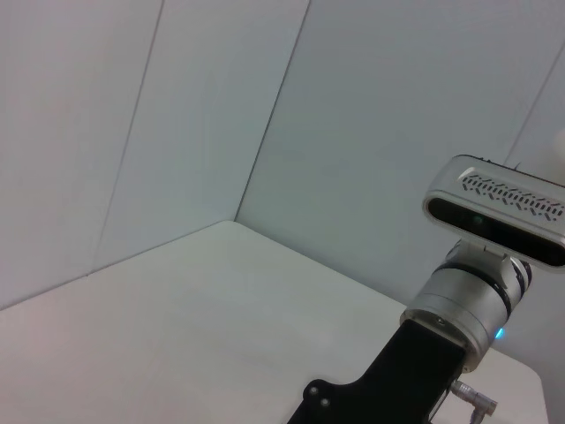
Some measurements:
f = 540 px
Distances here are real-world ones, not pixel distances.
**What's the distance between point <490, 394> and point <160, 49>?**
64.2 centimetres.

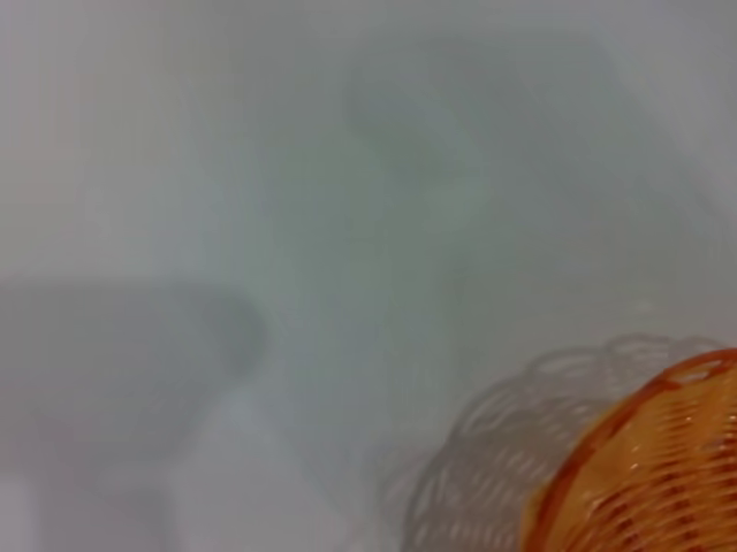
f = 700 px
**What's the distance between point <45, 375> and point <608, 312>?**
18.5 centimetres.

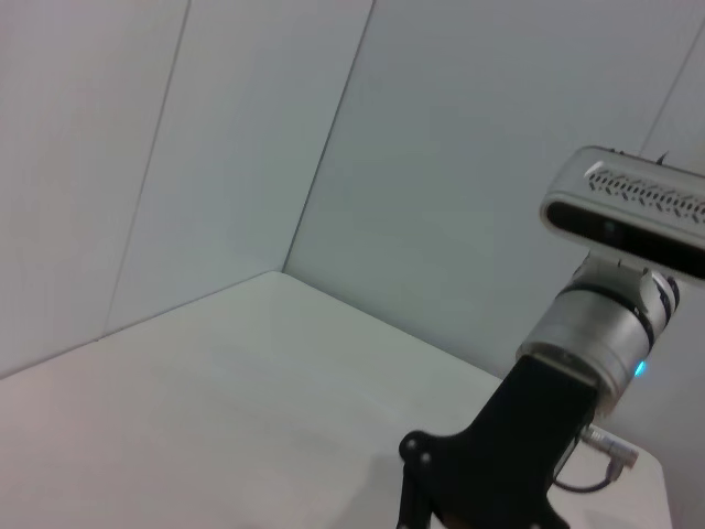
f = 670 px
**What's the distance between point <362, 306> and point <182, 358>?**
37.8 centimetres.

